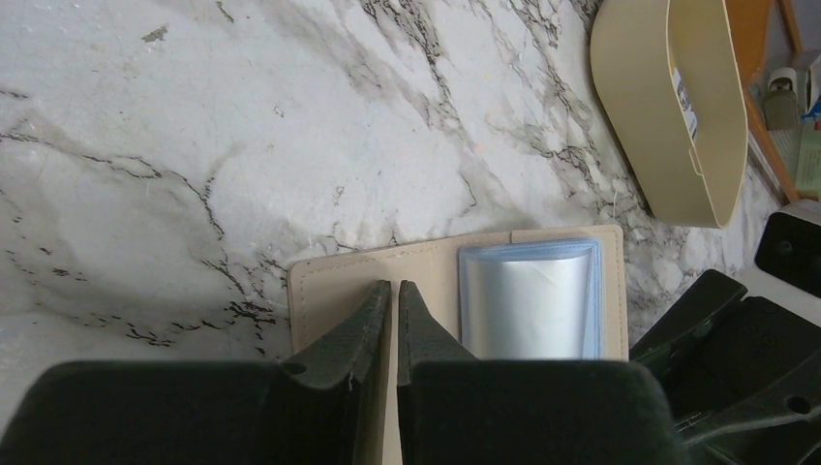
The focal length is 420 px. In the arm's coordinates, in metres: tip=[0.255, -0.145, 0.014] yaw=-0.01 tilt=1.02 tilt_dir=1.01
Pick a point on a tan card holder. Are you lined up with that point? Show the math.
Tan card holder: at (332, 280)
Where the gripper would land if it went straight down: (381, 287)
Gap right in the image ≈ -0.020 m
Gap up in the image ≈ 0.005 m
Image right, in the arm's axes = (cos(yaw), sin(yaw)) = (cos(-0.01), sin(-0.01)) = (1.000, -0.010)
Image up, in the arm's axes = (-sin(yaw), cos(yaw)) = (0.010, 1.000)
Move = gap right × image right + gap up × image up = -0.020 × (1.000, -0.010) + 0.005 × (0.010, 1.000) = (-0.020, 0.005) m
Goal = tip + move = (0.255, -0.145) + (-0.020, 0.005) = (0.235, -0.140) m
Distance to move = √((-0.020)² + 0.005²) = 0.021 m
Lined up (within 0.02 m)? 0.021 ≥ 0.02, so no
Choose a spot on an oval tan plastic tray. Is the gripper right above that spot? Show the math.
Oval tan plastic tray: at (656, 38)
Where the gripper would land if it went straight down: (381, 287)
Gap right in the image ≈ 0.136 m
Gap up in the image ≈ 0.114 m
Image right, in the arm's axes = (cos(yaw), sin(yaw)) = (cos(-0.01), sin(-0.01)) = (1.000, -0.010)
Image up, in the arm's axes = (-sin(yaw), cos(yaw)) = (0.010, 1.000)
Move = gap right × image right + gap up × image up = 0.136 × (1.000, -0.010) + 0.114 × (0.010, 1.000) = (0.137, 0.113) m
Goal = tip + move = (0.255, -0.145) + (0.137, 0.113) = (0.392, -0.032) m
Distance to move = √(0.137² + 0.113²) = 0.178 m
Lined up (within 0.02 m)? 0.178 ≥ 0.02, so no
